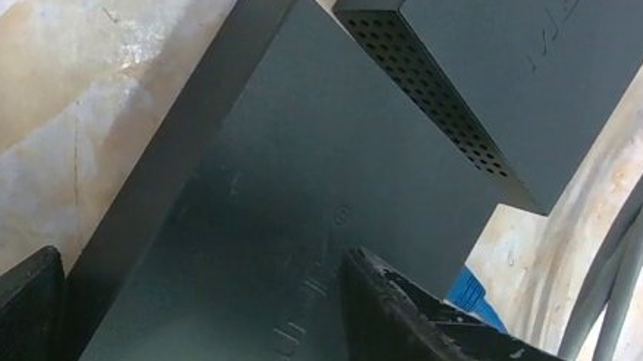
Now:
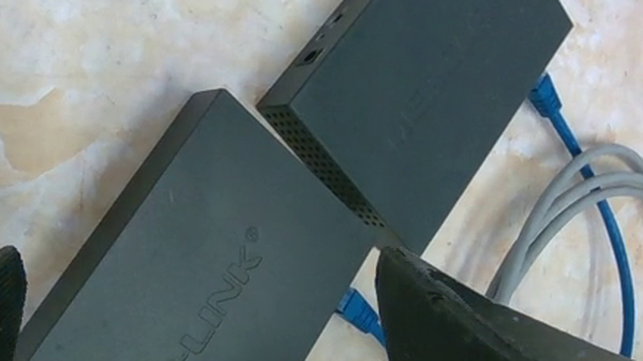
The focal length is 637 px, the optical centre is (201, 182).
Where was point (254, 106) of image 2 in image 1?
[331, 9]
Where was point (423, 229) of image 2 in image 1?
[556, 174]
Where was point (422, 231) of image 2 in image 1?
[554, 176]
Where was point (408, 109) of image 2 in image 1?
[557, 2]
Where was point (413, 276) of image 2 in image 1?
on the gripper
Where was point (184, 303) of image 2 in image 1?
[244, 332]
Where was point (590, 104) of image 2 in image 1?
out of view
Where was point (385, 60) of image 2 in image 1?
out of view
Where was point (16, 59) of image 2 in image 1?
out of view
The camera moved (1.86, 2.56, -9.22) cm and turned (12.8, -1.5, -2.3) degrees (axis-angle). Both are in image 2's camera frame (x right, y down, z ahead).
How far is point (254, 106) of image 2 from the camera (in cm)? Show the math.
Match in image 1: (331, 9)
Lens distortion: small
Corrected for the turn = (331, 9) rotated by (-12.8, 1.5, 2.3) degrees = (348, 160)
Disparity in x = 348 - 254 = 94 px
Pixels from centre = 348 - 201 = 147 px
Depth = (focal length * move right - pixels from centre * move ahead) / disparity = (637 * 1.86 - 147 * (-9.22)) / 94 = (1184.82 - (-1355.34)) / 94 = 2540.16 / 94 = 27.0 cm
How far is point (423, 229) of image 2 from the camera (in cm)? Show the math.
Match in image 1: (556, 174)
Lens distortion: small
Corrected for the turn = (556, 174) rotated by (-12.8, 1.5, 2.3) degrees = (585, 335)
Disparity in x = 585 - 423 = 162 px
Pixels from centre = 585 - 201 = 384 px
Depth = (focal length * move right - pixels from centre * move ahead) / disparity = (637 * 1.86 - 384 * (-9.22)) / 162 = (1184.82 - (-3540.48)) / 162 = 4725.3 / 162 = 29.2 cm
